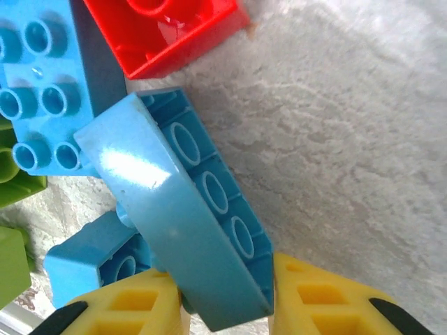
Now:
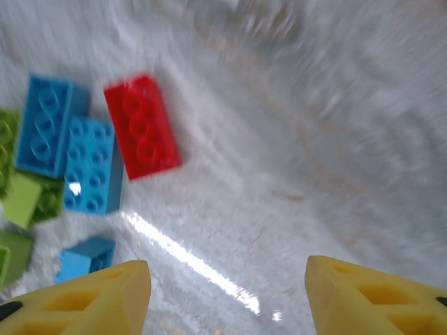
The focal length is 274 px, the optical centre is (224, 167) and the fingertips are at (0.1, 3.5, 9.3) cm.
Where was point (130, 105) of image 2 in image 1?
out of view
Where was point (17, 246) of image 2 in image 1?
[2, 243]
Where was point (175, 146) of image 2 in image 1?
out of view
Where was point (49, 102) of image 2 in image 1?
out of view
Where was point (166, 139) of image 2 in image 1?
out of view
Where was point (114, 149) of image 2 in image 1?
[76, 16]
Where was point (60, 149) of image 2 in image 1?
out of view
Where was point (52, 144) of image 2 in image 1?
out of view
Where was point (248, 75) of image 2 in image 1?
out of view
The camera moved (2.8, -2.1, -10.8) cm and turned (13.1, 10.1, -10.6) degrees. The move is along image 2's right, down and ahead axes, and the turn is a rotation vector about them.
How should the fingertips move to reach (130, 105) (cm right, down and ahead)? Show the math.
Match in image 1: out of view, so can't triangulate
Estimated depth ≈ 17.7 cm
Right of the camera = (x − centre x) × depth / focal length = (130 − 224) × 17.7 / 274 = -6.1 cm
Down from the camera = (y − centre y) × depth / focal length = (105 − 167) × 17.7 / 274 = -4.0 cm
Offset = (right, down, depth) − fingertips = (-6.1, -4.0, 17.7) − (0.1, 3.5, 9.3) = (-6.2, -7.5, 8.4) cm
Would closing now pinch that exact spot? no
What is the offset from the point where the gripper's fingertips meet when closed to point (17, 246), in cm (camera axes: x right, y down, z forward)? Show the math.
Match in image 1: (2, 243)
Lens distortion: small
With the camera's turn undone = (2, 243) rotated by (-13.1, -10.1, 10.6) degrees = (-140, 278)
Parallax in x = -140 − 17 = -157 px
Pixels from centre = -140 − 224 = -364 px
Depth = (focal length × move right − pixels from centre × move ahead) / parallax = (274 × 2.8 − (-364) × (-10.8)) / (-157) = (767.2 − 3931.2) / (-157) = -3164 / (-157) = 20.2 cm
Right of the camera ≈ -15.5 cm
Down from the camera ≈ 5.9 cm
Offset = (right, down, depth) − fingertips = (-15.5, 5.9, 20.2) − (0.1, 3.5, 9.3) = (-15.6, 2.4, 10.9) cm
Would closing now pinch that exact spot? no
